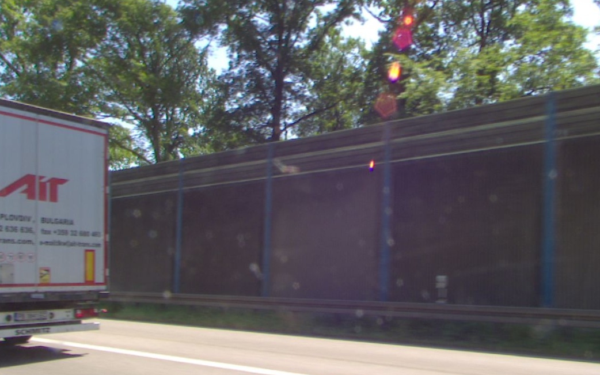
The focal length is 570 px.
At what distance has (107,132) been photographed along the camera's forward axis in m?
10.2

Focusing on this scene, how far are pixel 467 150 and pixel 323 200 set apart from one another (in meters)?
4.16

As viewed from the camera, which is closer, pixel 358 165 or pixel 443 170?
pixel 443 170

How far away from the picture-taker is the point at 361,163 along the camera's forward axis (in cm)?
1472

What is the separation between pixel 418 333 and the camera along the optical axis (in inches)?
470

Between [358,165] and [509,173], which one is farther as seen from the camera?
[358,165]

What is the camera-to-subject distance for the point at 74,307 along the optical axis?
32.3ft

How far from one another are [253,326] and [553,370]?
25.5 feet

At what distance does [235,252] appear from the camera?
17237 millimetres

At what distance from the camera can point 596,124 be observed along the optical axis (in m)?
11.2

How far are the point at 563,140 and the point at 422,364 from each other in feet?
19.1

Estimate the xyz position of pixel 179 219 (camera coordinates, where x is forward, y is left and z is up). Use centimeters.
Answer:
(1920, 399, -103)

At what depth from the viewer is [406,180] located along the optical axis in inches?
539

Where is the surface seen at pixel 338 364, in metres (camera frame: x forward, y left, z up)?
(8.69, -0.61, -2.68)

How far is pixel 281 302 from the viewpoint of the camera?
13961mm

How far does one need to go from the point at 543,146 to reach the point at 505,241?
206 centimetres

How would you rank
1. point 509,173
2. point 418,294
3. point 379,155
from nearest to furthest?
point 509,173
point 418,294
point 379,155

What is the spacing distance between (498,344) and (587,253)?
2550 mm

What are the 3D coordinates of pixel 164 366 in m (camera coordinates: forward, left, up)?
(8.68, 2.10, -2.66)

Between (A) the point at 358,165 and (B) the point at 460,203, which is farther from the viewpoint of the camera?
(A) the point at 358,165

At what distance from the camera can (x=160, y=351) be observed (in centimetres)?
1027

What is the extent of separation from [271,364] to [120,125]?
497cm

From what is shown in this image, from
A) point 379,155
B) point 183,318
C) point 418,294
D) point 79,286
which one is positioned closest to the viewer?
point 79,286
